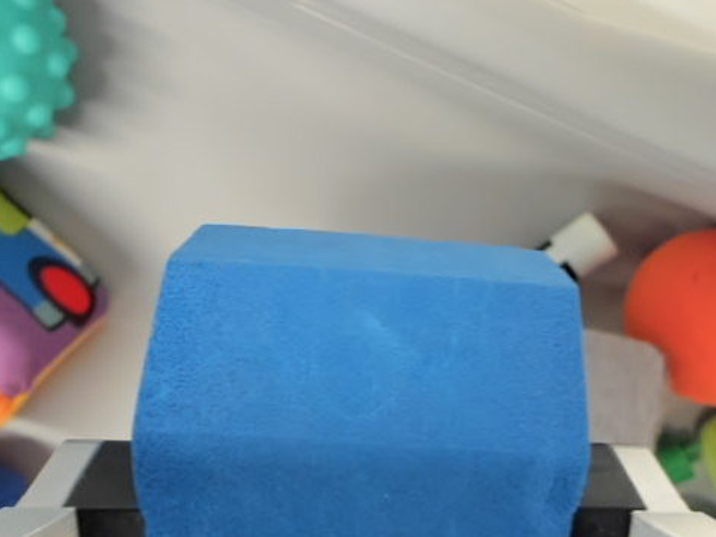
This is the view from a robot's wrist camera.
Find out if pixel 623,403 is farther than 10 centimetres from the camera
yes

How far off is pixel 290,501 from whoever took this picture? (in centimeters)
9 centimetres

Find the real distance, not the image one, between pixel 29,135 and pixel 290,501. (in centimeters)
19 centimetres

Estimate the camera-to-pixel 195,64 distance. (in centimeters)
27 centimetres

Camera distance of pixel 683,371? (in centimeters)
25 centimetres

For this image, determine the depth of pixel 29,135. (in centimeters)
24 centimetres

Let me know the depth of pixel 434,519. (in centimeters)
9 centimetres

